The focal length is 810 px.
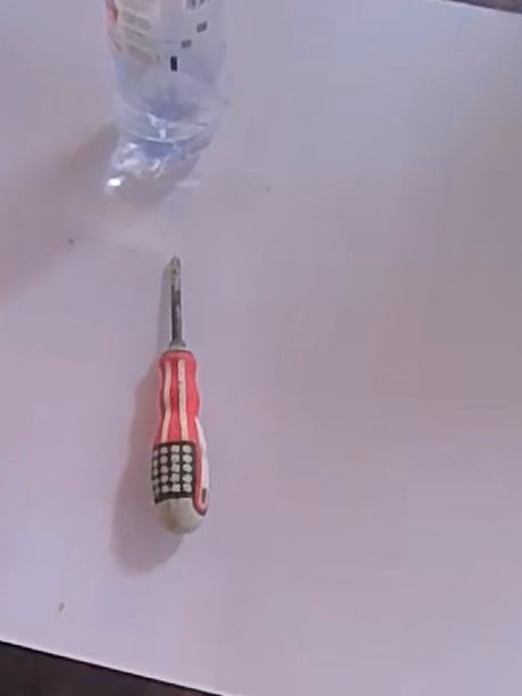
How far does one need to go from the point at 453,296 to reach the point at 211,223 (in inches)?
6.98

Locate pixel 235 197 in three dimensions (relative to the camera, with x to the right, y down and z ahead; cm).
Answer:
(-2.1, -10.7, 59.5)

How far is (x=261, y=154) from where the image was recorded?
605 mm

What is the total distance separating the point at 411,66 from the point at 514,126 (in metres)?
0.09

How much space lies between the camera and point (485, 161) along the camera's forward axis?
608 millimetres

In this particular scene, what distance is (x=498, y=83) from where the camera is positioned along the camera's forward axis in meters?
0.63

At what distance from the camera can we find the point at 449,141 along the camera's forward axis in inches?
24.03

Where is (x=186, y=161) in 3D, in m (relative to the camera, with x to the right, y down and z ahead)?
(-0.056, -0.132, 0.586)

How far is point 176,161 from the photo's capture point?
1.912 ft

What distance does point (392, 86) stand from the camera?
0.62 m

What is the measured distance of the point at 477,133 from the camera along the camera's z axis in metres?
0.61

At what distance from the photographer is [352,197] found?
600 millimetres

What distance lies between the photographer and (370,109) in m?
0.62

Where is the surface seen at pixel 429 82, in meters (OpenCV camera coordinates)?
(0.119, -0.192, 0.621)
